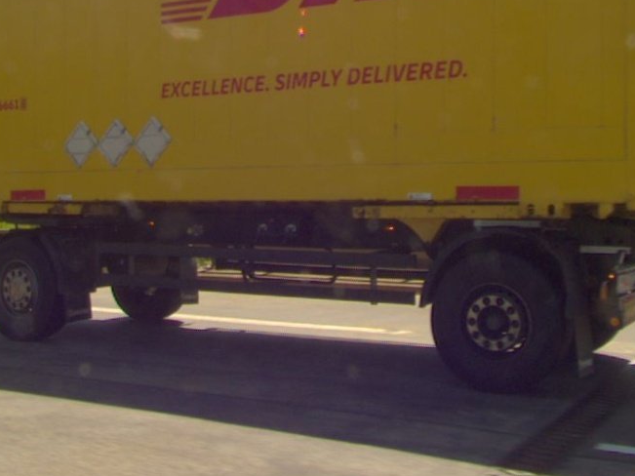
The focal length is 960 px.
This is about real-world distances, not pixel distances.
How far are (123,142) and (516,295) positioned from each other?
3981 millimetres

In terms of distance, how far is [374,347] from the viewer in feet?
31.1

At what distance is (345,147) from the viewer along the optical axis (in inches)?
312

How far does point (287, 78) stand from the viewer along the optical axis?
817 centimetres

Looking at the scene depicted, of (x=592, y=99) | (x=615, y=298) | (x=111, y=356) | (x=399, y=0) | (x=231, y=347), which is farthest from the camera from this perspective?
(x=231, y=347)

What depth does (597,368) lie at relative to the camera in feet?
28.5

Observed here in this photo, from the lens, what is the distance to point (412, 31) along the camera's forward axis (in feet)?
24.8

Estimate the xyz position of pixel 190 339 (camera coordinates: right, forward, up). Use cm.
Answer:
(-133, 1000, -102)

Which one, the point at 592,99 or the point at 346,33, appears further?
the point at 346,33

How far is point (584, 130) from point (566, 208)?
0.57 meters

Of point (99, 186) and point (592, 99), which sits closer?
point (592, 99)

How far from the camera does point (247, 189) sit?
843 centimetres

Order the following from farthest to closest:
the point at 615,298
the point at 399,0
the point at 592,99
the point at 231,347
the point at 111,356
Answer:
1. the point at 231,347
2. the point at 111,356
3. the point at 615,298
4. the point at 399,0
5. the point at 592,99

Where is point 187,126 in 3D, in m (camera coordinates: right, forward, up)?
(-1.19, 8.69, 0.98)

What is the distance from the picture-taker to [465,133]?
742 cm

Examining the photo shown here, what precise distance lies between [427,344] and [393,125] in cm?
294

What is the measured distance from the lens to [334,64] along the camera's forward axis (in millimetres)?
7936

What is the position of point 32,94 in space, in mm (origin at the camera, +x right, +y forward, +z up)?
(-2938, 9680, 1425)

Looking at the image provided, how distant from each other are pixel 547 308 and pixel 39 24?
5734 mm

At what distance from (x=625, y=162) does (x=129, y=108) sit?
4.57m

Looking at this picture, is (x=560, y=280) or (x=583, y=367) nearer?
(x=560, y=280)

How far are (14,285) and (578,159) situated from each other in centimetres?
596

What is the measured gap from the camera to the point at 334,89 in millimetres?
7961
